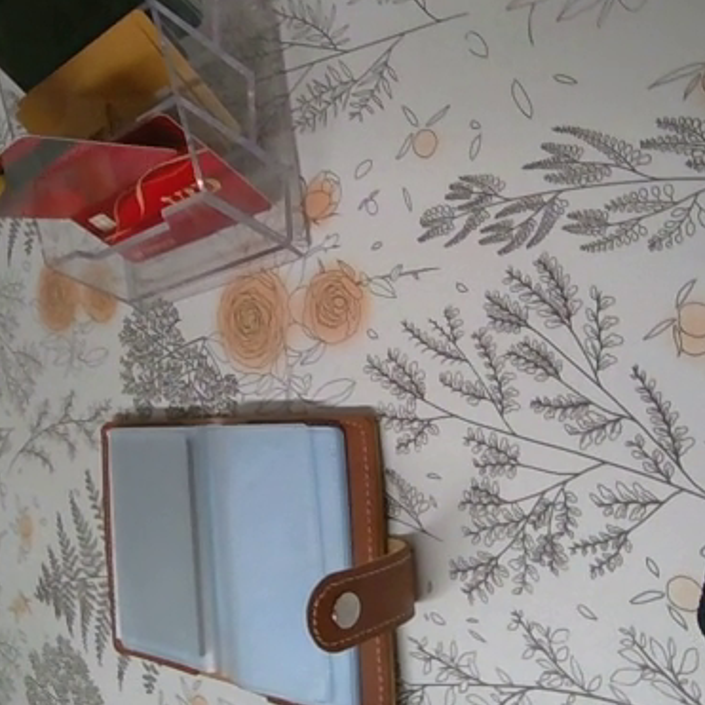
State the distance between the gripper fingertips and the wallet near (259, 574). In millimeters, please. -> ~190 mm
